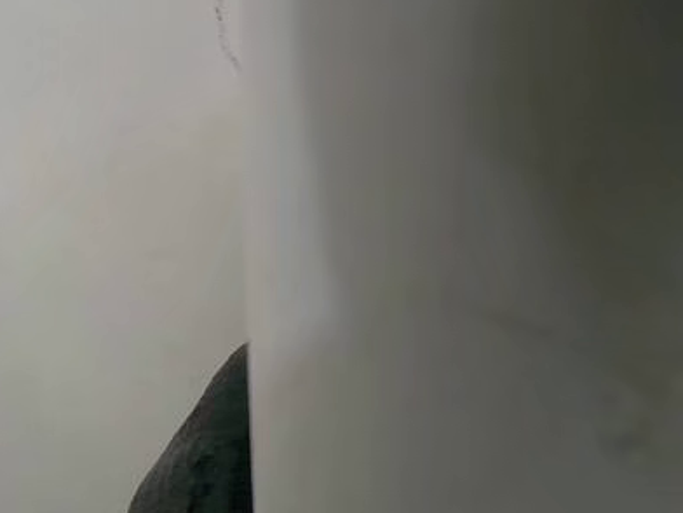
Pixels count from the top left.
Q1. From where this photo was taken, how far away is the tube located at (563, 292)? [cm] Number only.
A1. 8.6

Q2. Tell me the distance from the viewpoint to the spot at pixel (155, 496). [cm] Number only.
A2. 6.8

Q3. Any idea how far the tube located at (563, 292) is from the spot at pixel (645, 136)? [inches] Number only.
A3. 1.2

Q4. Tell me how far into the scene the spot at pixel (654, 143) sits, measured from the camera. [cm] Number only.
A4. 10.1

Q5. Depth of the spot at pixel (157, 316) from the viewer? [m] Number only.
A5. 0.430

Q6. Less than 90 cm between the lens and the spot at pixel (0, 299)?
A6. yes

